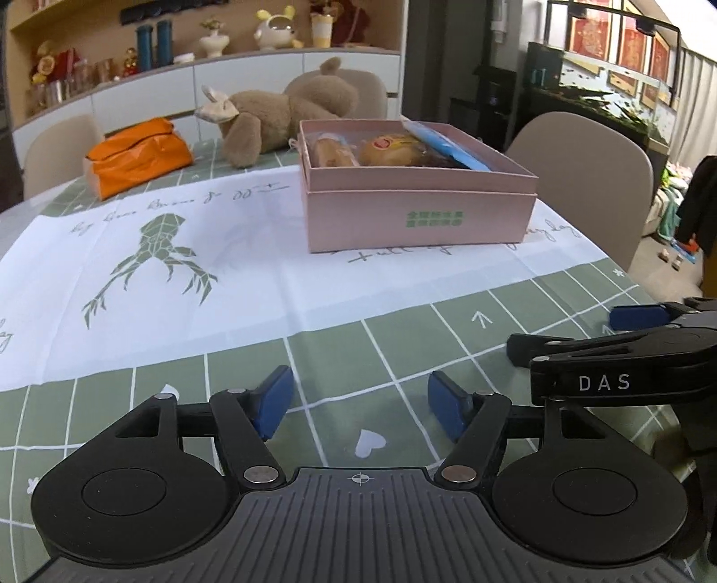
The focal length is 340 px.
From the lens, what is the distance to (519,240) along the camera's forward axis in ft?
0.934

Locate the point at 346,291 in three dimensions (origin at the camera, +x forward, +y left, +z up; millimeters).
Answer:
(222, 8, 4)

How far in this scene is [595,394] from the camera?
10.1cm

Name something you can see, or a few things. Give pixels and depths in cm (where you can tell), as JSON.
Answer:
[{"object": "orange bag", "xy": [139, 155], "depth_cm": 36.4}, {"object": "blue packet", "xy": [448, 146]}, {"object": "pink box", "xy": [417, 211], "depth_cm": 24.8}, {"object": "brown plush toy", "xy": [278, 112], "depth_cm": 41.8}]

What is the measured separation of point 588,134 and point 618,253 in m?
0.280

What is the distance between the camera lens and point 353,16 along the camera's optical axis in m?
1.147

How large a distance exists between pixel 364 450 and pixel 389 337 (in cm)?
7.2

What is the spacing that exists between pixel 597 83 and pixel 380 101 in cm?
166.1

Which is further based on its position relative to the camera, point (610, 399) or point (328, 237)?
point (328, 237)

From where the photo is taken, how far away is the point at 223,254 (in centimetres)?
25.1

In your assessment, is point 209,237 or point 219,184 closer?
point 209,237

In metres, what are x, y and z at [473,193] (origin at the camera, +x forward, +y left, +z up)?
(0.239, -0.089, 0.079)

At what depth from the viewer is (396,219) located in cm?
25.0

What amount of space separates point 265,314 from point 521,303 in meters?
0.177

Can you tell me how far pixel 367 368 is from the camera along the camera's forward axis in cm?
17.5

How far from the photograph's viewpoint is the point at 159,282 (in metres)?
0.221

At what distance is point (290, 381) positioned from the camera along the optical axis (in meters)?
0.131

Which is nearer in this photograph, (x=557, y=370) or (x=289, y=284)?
(x=557, y=370)
